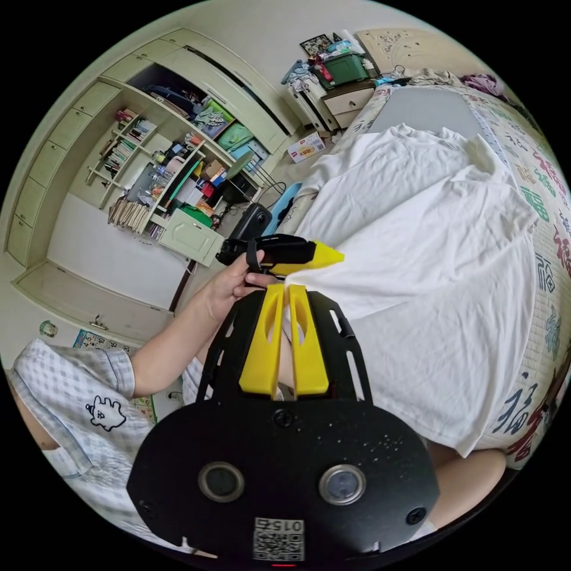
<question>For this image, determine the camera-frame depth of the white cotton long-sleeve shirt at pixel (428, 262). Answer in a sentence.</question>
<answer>The white cotton long-sleeve shirt at pixel (428, 262) sits 0.21 metres from the camera.</answer>
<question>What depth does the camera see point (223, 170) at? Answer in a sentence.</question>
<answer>From the viewpoint of this photo, point (223, 170) is 1.54 metres away.</answer>
